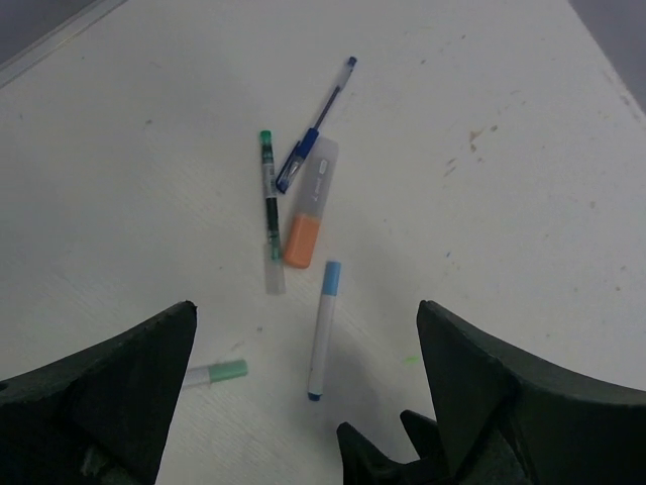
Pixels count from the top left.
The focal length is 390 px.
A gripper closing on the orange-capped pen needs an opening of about 1.0 in.
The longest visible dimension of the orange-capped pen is 4.8 in.
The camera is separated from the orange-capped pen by 14.1 in.
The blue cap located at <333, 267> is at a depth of 14.0 in.
